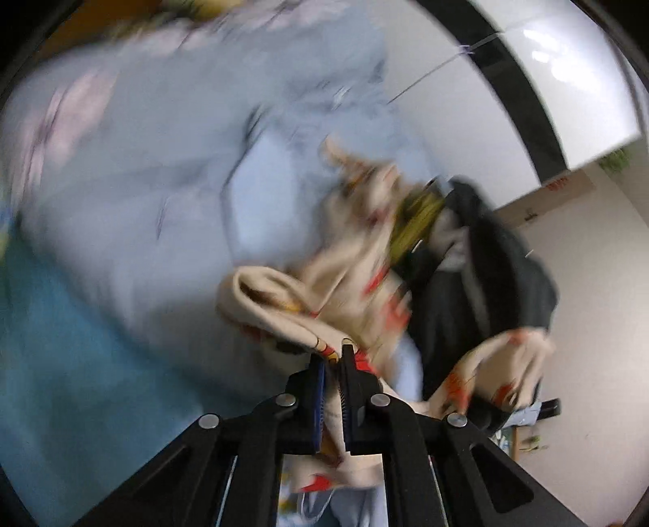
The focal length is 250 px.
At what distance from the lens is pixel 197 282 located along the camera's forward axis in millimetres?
186

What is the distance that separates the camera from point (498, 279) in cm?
25.1

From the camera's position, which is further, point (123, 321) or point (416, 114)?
point (416, 114)

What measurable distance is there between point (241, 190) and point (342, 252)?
149mm

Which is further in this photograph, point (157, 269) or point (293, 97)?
point (293, 97)

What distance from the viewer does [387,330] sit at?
17.8 cm

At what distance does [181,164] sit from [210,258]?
0.339ft

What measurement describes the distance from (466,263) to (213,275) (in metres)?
0.284

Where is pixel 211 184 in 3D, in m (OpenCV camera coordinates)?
(-0.113, -0.095, 0.216)

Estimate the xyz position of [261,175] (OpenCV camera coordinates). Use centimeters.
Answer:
(-7.5, -12.1, 26.4)

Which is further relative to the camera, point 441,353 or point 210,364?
point 441,353

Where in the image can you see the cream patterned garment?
[292, 320]

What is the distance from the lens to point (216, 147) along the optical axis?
0.225 m

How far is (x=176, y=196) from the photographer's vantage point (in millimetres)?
190

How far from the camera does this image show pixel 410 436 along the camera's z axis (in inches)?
2.29

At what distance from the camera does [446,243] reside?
0.980 feet

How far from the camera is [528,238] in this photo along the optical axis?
2132 millimetres

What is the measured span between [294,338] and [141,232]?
0.507 feet
